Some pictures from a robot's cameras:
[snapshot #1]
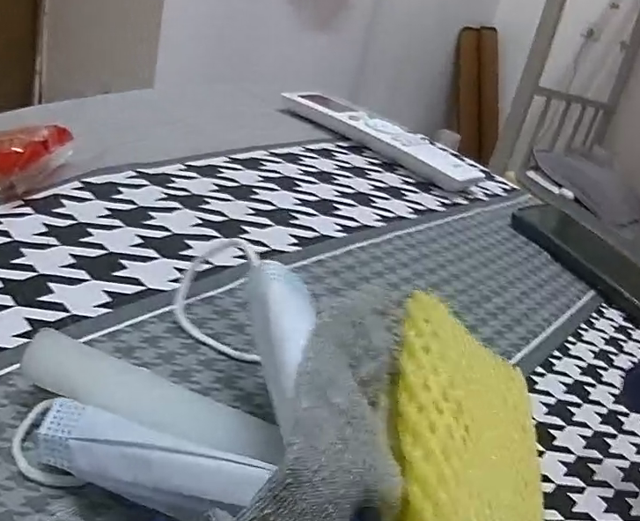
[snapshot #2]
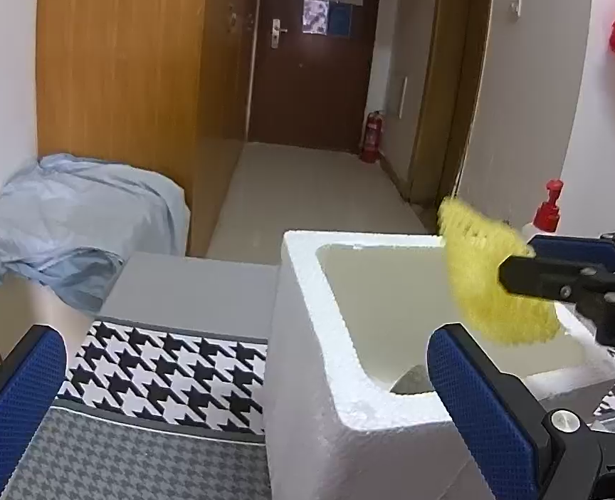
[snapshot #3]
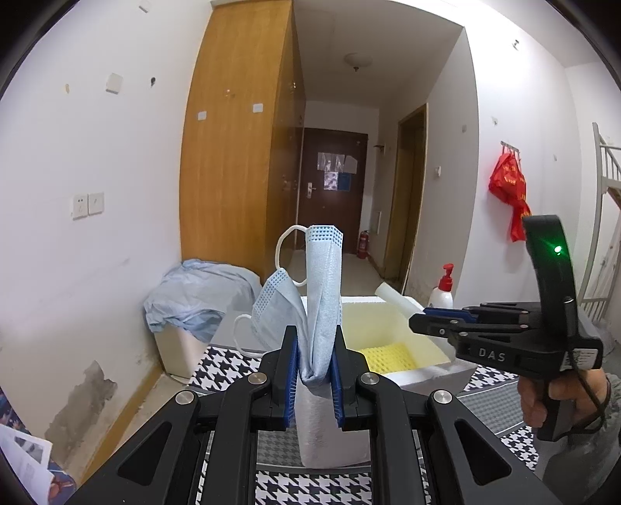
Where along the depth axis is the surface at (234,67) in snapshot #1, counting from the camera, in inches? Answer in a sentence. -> The depth of the surface at (234,67) in snapshot #1 is 56.5 in.
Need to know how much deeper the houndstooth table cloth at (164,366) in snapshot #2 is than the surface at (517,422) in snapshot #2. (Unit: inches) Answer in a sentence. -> Along the optical axis, the houndstooth table cloth at (164,366) in snapshot #2 is offset behind the surface at (517,422) in snapshot #2 by 12.1 in.
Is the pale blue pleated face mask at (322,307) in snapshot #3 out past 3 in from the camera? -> Yes
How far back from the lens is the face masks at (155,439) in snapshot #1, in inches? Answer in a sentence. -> The face masks at (155,439) in snapshot #1 has a depth from the camera of 4.8 in.
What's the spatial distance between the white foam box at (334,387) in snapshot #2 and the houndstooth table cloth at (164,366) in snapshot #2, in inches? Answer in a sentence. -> The white foam box at (334,387) in snapshot #2 and the houndstooth table cloth at (164,366) in snapshot #2 sit about 10.1 in from each other.
